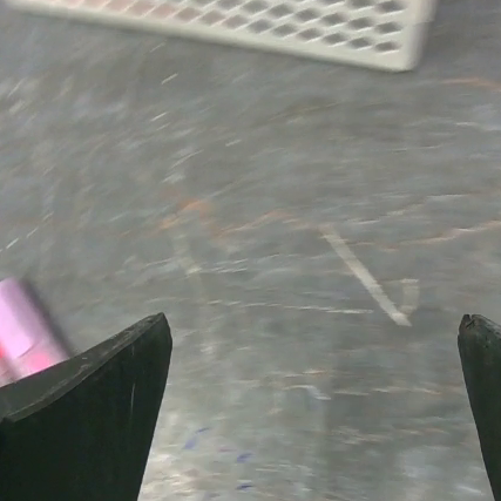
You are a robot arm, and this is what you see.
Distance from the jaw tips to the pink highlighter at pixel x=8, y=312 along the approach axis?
Approximately 6 cm.

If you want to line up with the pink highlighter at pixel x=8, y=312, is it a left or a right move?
Left!

